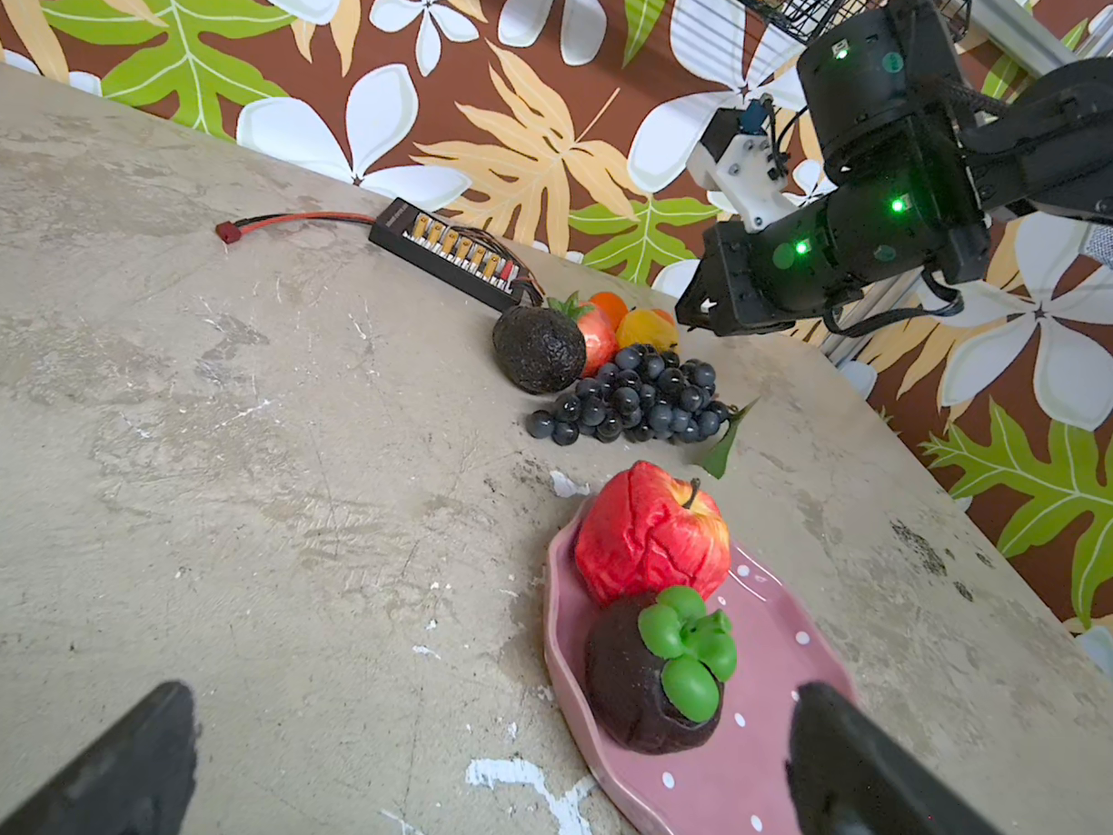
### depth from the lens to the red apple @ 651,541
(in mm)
290

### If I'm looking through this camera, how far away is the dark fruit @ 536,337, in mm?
424

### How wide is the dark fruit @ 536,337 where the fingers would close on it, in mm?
66

